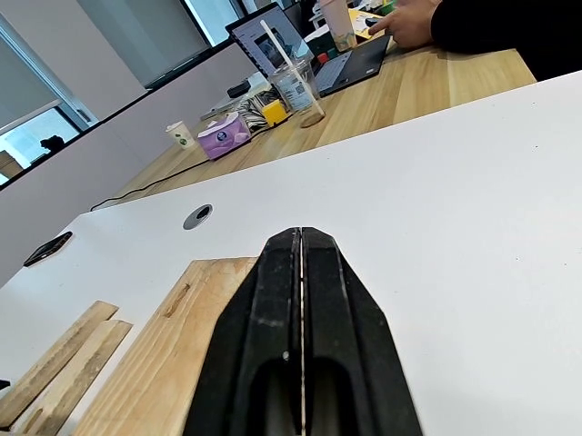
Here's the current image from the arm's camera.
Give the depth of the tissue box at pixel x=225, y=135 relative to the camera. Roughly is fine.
28in.
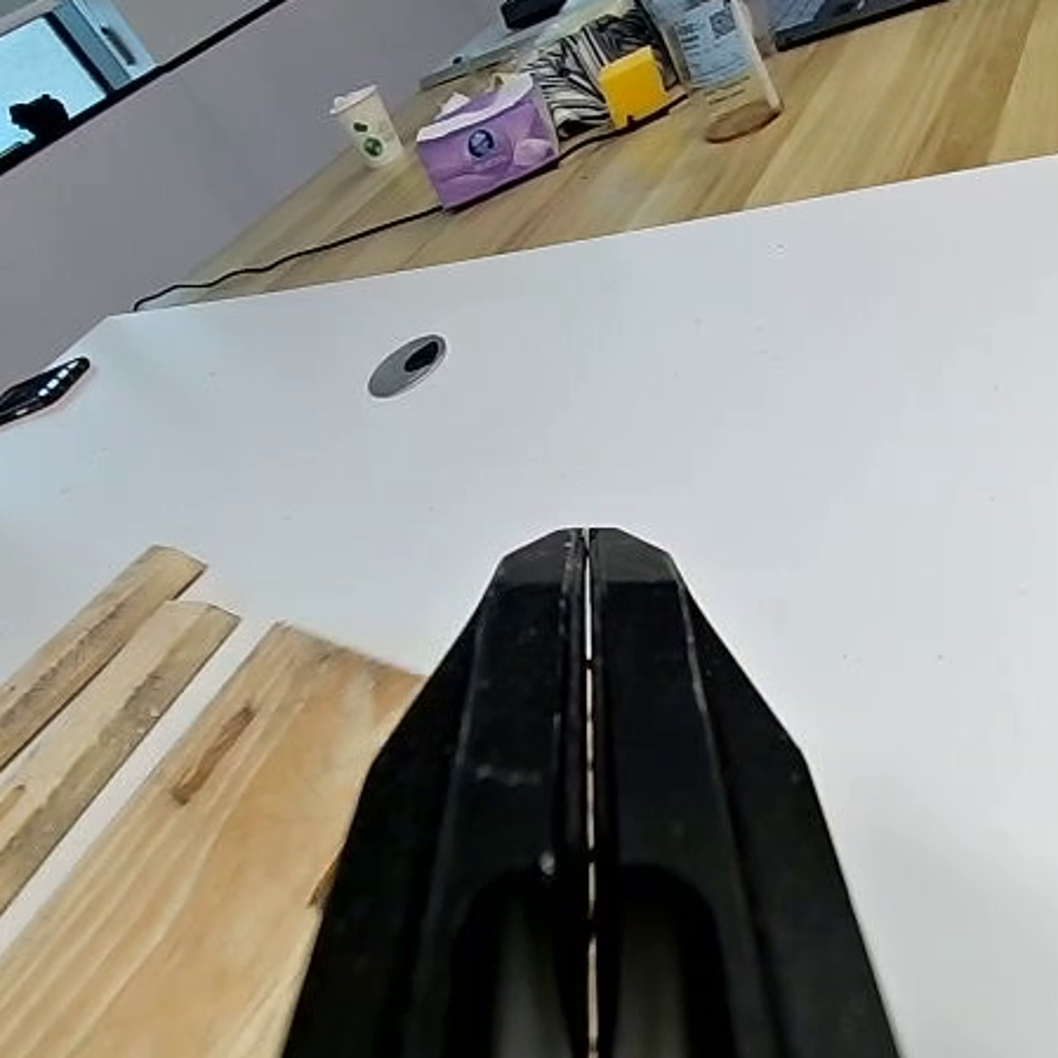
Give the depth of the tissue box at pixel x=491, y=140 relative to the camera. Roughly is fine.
26in.
